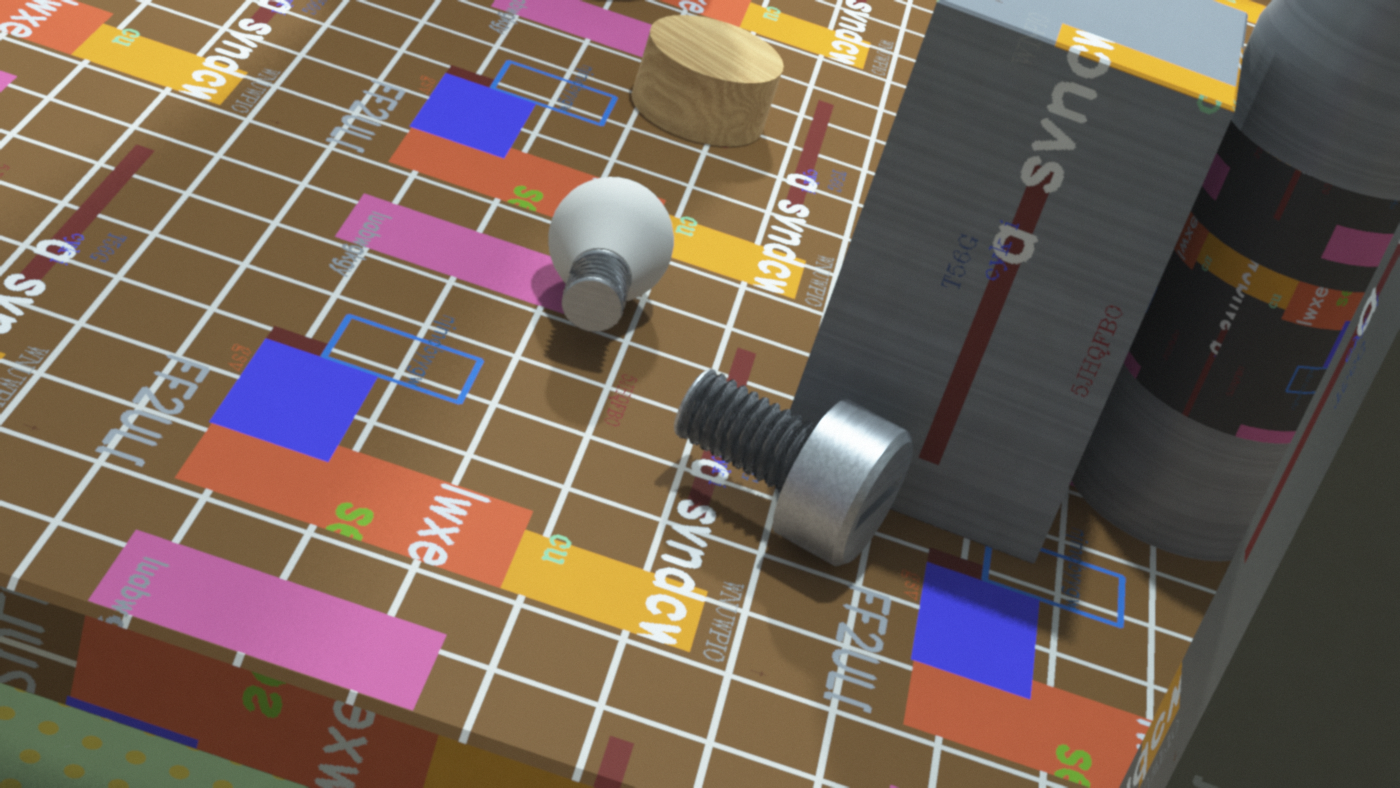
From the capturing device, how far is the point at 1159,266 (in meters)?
0.589

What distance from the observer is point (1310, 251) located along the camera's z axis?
61.1 cm

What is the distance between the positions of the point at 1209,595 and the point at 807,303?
0.148 m

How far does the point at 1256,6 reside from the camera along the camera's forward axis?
1.041 meters

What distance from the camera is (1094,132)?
577 millimetres

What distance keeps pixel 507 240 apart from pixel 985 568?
172 millimetres

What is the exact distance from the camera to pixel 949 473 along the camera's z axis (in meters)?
0.630

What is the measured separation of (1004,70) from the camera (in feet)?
1.887

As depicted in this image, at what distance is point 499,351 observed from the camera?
0.651 metres

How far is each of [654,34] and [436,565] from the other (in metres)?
0.274

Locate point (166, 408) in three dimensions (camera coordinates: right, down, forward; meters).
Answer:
(-0.128, 0.003, 0.589)

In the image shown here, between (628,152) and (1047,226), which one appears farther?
(628,152)

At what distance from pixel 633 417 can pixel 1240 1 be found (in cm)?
49.9

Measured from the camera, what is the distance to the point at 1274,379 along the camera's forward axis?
0.631m

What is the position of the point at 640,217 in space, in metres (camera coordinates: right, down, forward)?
(-0.016, -0.048, 0.667)

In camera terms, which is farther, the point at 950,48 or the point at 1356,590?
the point at 950,48

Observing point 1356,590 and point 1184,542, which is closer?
point 1356,590
